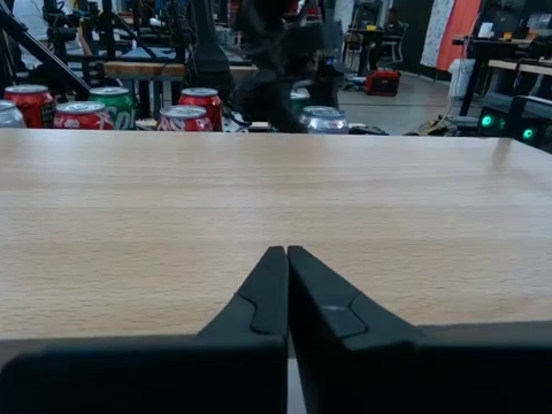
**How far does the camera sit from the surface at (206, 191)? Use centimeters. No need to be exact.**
Approx. 18 cm

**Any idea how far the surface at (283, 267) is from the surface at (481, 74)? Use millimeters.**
Approx. 4729 mm

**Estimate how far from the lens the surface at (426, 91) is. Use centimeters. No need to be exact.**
Approx. 532 cm

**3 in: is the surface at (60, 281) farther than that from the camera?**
Yes

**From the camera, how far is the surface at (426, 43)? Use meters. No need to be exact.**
Approx. 4.65 m

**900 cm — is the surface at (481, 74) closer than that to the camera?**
Yes

